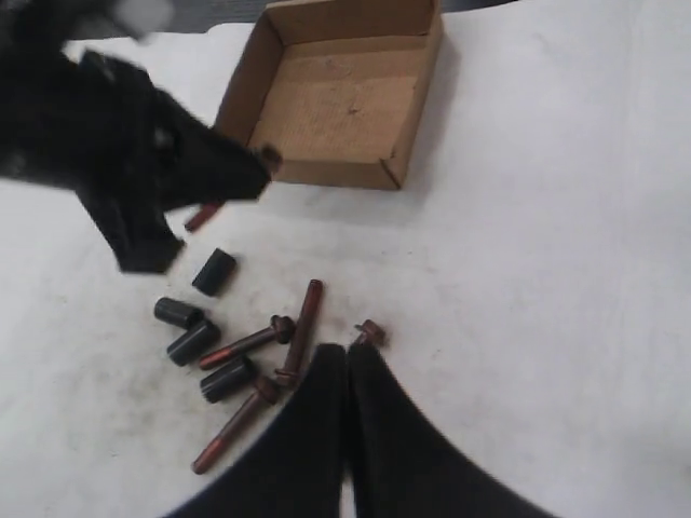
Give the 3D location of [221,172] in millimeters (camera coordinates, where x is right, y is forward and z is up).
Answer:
(-66, 279, 33)

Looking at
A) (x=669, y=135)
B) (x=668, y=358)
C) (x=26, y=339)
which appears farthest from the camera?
(x=26, y=339)

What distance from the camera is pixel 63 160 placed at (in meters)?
0.22

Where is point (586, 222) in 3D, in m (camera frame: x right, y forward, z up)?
(0.144, 0.320, 0.008)

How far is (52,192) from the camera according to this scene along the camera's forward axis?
0.53 metres

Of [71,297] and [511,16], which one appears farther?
[71,297]

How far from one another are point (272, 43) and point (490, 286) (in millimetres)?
294

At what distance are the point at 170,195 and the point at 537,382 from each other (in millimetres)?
219

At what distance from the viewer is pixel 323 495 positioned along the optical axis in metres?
0.06

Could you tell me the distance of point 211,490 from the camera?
6.5 centimetres

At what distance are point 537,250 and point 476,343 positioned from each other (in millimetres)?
68

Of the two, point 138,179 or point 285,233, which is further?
point 285,233

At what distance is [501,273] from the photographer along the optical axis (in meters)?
0.33

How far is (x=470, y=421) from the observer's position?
0.30 m

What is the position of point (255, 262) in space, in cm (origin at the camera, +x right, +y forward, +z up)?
(-6.9, 39.9, -2.1)

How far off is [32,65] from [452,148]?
0.26 meters

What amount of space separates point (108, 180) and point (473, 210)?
0.734 ft

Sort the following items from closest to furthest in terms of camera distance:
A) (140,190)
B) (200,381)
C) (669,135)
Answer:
(140,190), (669,135), (200,381)

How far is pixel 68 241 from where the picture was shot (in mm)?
487

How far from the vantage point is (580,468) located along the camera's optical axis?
26.8 centimetres

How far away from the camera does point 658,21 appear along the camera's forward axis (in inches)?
14.21

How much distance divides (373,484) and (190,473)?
32.2cm

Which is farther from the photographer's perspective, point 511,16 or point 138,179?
point 511,16
